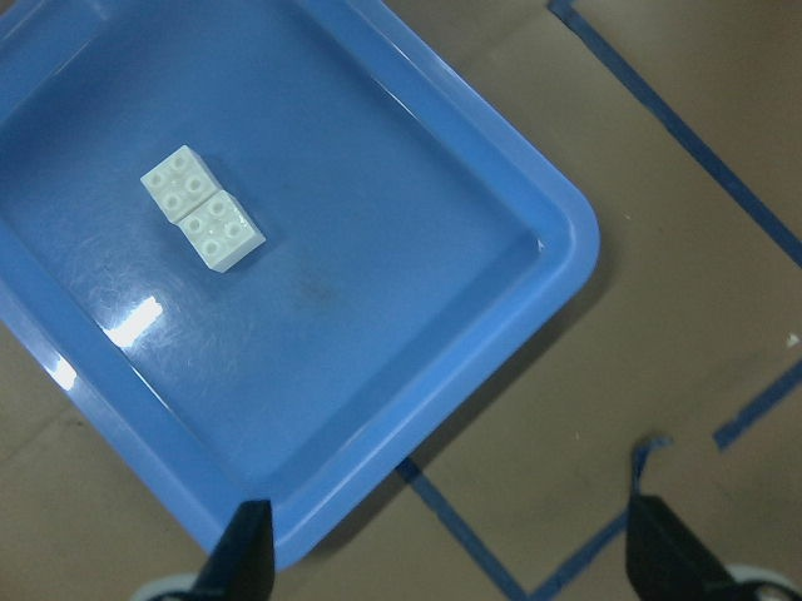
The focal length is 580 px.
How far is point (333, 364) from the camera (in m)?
0.327
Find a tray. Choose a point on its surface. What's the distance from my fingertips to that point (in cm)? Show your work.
Where the fingertips would meet: at (446, 510), depth ≈ 16.0 cm
Tray: at (280, 378), depth ≈ 32.8 cm
Ahead = object depth − fingertip depth = 32.8 − 16.0 = 16.8 cm
Right of the fingertips ≈ -8.1 cm
Down from the fingertips ≈ -1.4 cm
Total distance = √(ahead² + right² + down²) = √(16.8² + (-8.1)² + (-1.4)²) = 18.7 cm
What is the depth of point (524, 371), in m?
0.317
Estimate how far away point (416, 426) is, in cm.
28.9
